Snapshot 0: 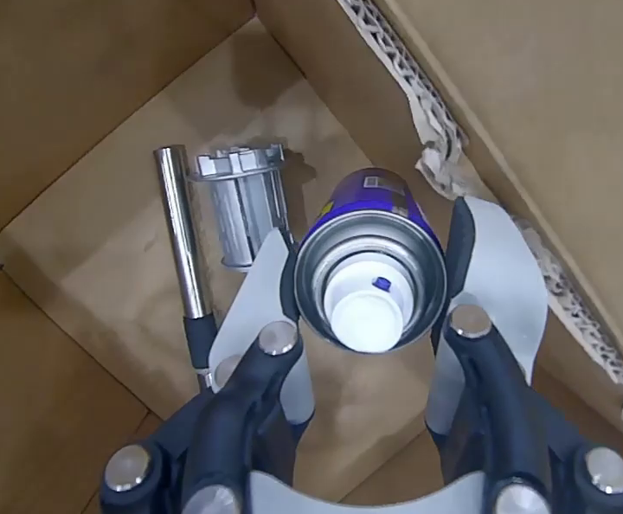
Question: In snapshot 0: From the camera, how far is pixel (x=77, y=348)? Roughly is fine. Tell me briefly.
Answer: Around 0.30 meters.

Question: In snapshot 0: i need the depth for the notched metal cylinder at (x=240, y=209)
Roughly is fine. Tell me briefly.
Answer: About 0.23 meters from the camera.

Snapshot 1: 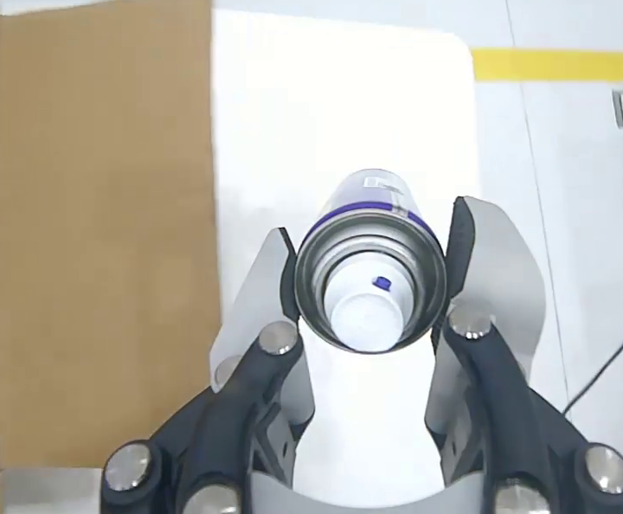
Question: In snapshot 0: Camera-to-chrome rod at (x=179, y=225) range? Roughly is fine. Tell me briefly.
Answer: Maybe 0.26 meters.

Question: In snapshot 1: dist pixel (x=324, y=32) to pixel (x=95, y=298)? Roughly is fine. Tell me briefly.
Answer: 0.32 meters

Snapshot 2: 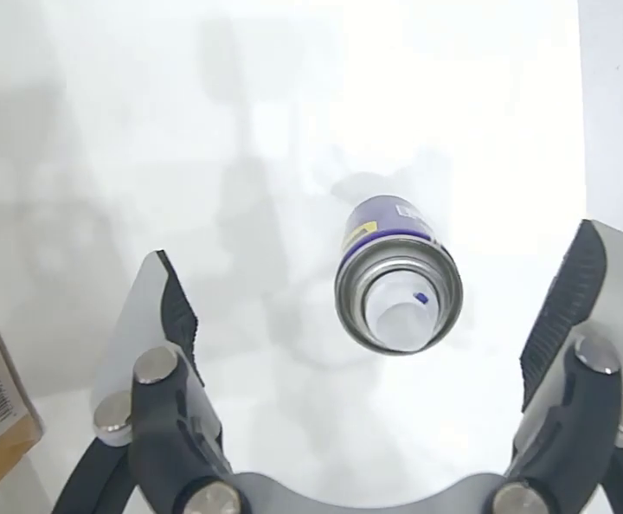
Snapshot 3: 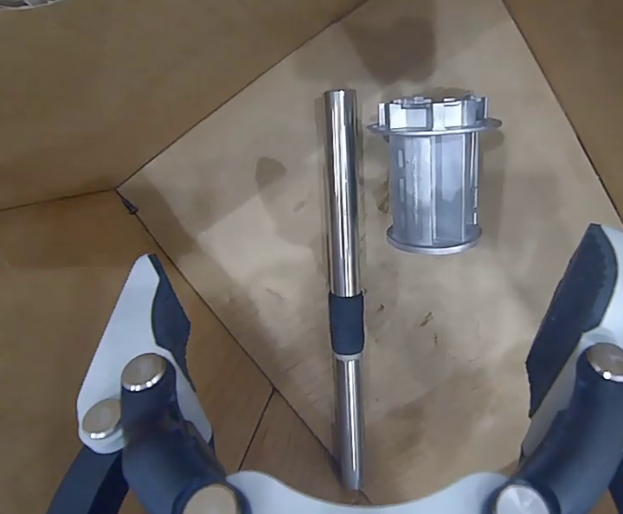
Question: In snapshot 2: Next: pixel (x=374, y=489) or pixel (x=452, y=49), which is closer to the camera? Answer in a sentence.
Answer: I'd say pixel (x=452, y=49).

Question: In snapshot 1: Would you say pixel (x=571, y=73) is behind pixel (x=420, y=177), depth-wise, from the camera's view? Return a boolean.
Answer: true

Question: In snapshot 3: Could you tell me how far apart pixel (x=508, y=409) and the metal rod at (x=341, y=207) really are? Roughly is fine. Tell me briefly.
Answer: Looks like 0.16 meters.

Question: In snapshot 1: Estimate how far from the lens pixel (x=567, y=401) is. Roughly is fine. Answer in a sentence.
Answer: I'd say 1.01 meters.

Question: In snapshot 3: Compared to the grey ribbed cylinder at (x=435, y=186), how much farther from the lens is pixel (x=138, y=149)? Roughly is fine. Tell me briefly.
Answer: Around 0.04 meters deeper.

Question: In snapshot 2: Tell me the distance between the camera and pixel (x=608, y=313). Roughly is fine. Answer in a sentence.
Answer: It's 0.08 meters away.

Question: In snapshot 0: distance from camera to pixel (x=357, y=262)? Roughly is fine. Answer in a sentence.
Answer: That's 0.10 meters.

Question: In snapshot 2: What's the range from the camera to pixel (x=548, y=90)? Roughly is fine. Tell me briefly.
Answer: About 0.20 meters from the camera.

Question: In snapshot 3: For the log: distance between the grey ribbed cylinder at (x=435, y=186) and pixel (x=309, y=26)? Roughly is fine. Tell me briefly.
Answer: Around 0.09 meters, point to point.

